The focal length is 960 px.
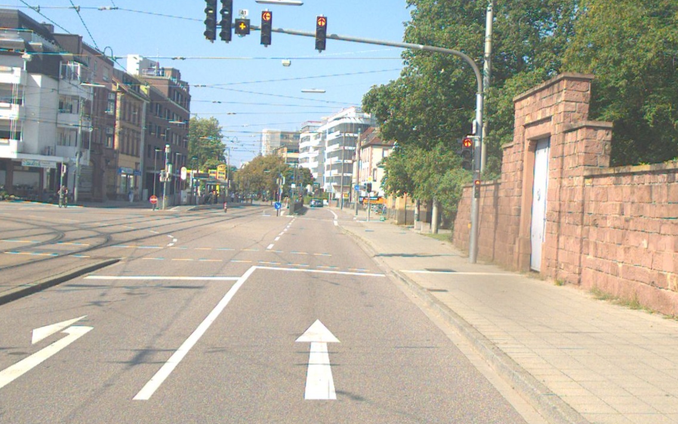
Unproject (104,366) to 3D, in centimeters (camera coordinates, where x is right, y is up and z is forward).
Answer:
(-212, -133, 888)

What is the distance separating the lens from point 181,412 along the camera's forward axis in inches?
269

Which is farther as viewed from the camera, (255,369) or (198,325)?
(198,325)

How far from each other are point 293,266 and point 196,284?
527 cm

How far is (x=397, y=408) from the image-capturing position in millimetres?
7183

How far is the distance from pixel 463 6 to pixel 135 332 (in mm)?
27876

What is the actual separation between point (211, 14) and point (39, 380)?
17327mm

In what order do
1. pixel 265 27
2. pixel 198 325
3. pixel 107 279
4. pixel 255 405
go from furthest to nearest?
1. pixel 265 27
2. pixel 107 279
3. pixel 198 325
4. pixel 255 405

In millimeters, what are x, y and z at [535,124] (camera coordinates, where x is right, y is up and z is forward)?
(4368, 1857, 21227)

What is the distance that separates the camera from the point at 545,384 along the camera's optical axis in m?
7.54

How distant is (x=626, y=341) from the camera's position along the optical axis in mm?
9866

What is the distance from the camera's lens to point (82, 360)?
918 cm

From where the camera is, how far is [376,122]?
132 ft

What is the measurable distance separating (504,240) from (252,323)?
13433mm

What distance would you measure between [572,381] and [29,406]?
419 cm

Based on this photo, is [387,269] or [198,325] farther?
[387,269]

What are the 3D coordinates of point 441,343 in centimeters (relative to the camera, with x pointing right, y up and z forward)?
(112, -136, 1046)

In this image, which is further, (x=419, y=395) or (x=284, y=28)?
(x=284, y=28)

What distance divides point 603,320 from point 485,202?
15.7m

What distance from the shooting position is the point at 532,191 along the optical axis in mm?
22027

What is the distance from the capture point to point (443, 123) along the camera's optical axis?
127 ft

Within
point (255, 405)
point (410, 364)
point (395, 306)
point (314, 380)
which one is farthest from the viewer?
point (395, 306)

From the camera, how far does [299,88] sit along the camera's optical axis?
68.2 m
